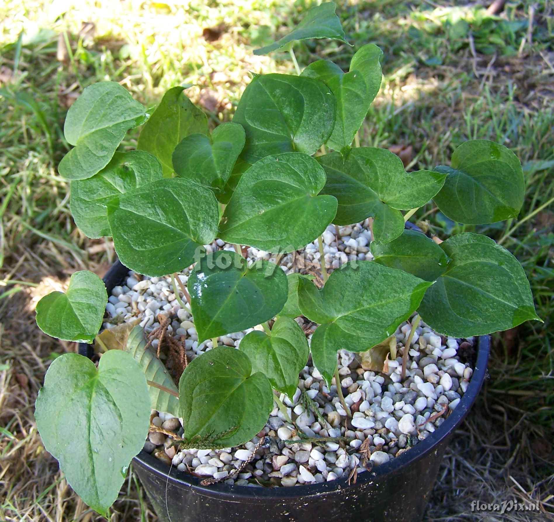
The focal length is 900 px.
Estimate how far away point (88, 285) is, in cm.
49.2
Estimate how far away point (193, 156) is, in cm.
51.4
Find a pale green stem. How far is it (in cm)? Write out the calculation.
Location: (408, 345)
Edges: (400, 381), (417, 314)
Size in pixels = sqrt((417 - 400)^2 + (381 - 314)^2) = 69 px
Real size ≈ 4.2 cm
Distance = focal length * real size / size in pixels = 900 * 4.2 / 69 = 54.8 cm
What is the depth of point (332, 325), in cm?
47.0
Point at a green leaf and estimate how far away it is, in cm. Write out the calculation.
Location: (93, 421)
Edges: (91, 361), (95, 509)
Size in pixels = sqrt((95 - 91)^2 + (509 - 361)^2) = 148 px
Real size ≈ 7.6 cm
Distance = focal length * real size / size in pixels = 900 * 7.6 / 148 = 46.2 cm
